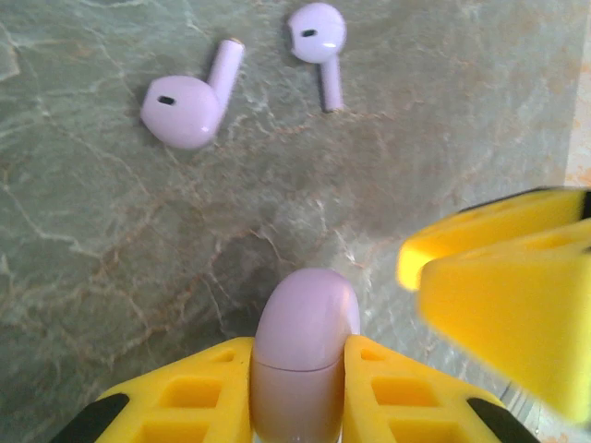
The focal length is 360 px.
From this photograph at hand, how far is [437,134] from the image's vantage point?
184 millimetres

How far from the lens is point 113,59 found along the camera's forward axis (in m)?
0.074

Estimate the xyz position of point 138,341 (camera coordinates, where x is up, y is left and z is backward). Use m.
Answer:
(-0.029, 0.037, -0.087)

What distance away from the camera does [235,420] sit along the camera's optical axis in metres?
0.057

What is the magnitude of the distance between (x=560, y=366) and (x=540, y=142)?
34.7 centimetres

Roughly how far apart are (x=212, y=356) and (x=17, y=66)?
6.6 centimetres

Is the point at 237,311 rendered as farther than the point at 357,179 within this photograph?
No

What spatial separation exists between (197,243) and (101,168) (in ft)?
0.097

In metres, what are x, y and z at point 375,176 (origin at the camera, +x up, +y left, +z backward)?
(0.019, -0.035, -0.149)

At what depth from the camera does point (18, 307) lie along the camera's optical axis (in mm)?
69

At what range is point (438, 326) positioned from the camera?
90 millimetres

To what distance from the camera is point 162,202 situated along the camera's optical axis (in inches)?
3.40

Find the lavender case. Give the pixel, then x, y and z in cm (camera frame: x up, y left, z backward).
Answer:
(305, 327), at (-2.3, -0.3, -7.8)

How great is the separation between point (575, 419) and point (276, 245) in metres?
0.081

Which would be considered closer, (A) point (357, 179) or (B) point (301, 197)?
(B) point (301, 197)

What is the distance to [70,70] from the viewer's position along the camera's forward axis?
0.070 m

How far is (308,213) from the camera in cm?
12.4

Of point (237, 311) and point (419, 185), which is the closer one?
point (237, 311)
